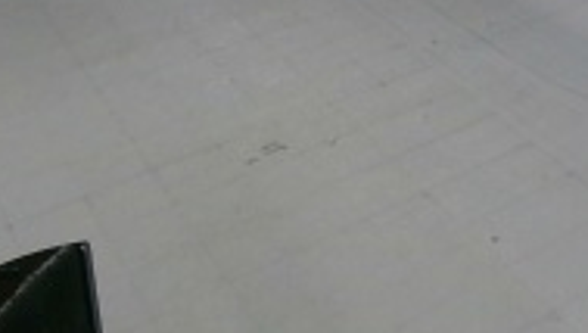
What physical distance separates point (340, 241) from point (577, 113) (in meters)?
0.109

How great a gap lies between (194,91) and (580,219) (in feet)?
0.487

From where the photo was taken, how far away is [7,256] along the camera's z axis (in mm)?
205

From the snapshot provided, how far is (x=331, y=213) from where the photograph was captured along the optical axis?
8.35 inches

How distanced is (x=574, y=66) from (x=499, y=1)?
0.059 m

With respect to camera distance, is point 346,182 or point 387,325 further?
point 346,182

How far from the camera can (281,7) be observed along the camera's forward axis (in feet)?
1.035

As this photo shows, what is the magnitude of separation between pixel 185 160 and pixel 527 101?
0.129 meters

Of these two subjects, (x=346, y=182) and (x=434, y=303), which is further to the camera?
(x=346, y=182)

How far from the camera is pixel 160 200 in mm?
221

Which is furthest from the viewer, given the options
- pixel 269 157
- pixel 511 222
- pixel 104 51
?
pixel 104 51

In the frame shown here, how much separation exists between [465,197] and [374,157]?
0.035 meters

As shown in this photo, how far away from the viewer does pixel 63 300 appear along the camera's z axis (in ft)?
0.286

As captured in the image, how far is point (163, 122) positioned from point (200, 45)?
54mm

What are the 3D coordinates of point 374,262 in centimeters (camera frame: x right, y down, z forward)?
(2.4, 2.8, 19.5)

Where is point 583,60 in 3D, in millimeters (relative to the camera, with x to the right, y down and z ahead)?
(118, -43, 274)

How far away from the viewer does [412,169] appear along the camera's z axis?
227mm

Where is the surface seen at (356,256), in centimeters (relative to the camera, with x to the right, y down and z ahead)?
(1.9, 2.7, 19.8)

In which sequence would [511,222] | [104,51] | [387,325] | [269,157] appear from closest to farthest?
[387,325]
[511,222]
[269,157]
[104,51]

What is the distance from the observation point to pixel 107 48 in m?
0.294

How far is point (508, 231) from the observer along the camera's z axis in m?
0.202

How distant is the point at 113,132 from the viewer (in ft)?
0.819

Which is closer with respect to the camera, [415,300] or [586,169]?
[415,300]
